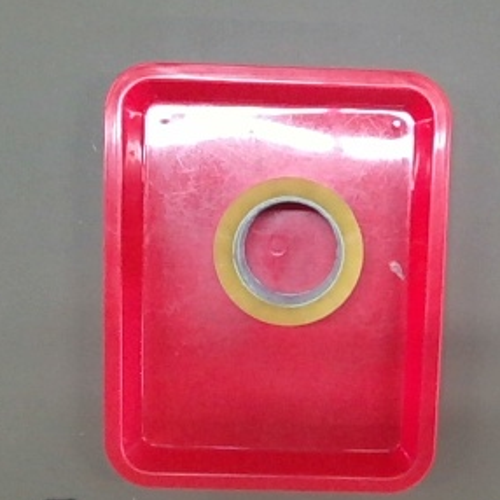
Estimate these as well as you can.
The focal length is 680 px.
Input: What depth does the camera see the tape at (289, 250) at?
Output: 55.3 centimetres
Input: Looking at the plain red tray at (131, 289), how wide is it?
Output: 26.4 centimetres
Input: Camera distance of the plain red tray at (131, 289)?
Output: 53.9 centimetres
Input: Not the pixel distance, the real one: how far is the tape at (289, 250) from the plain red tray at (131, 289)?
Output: 12.9 centimetres
